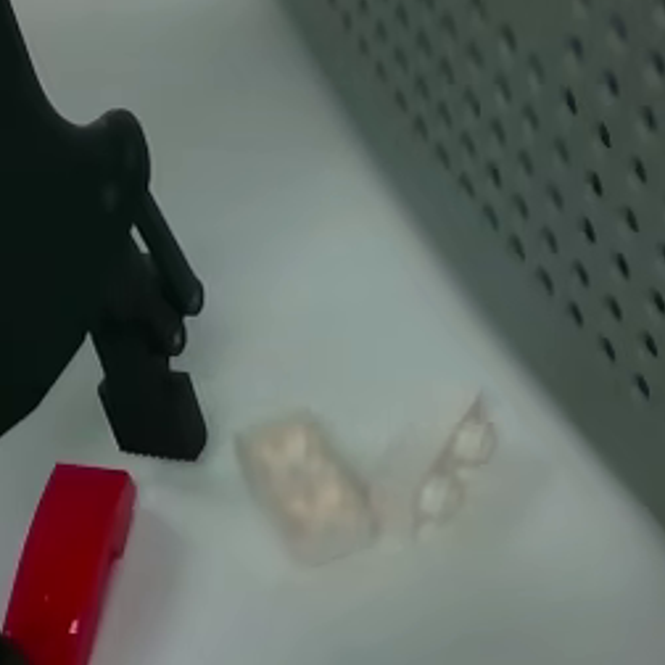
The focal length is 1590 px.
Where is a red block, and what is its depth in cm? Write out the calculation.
Pixel: (69, 576)
Endpoints: (19, 565), (108, 592)
Size in pixels = √((108 - 19)² + (592 - 565)²) = 93 px
True size ≈ 1.7 cm
Distance = focal length × true size / size in pixels = 1590 × 1.7 / 93 = 29.1 cm
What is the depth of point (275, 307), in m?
0.356
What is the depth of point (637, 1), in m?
0.232
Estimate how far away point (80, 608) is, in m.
0.296
